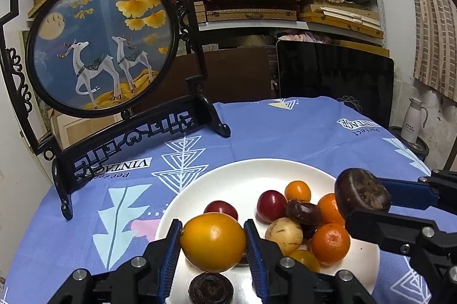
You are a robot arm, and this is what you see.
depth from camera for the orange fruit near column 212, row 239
9.9 cm, roughly.
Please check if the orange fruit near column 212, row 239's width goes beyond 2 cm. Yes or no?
Yes
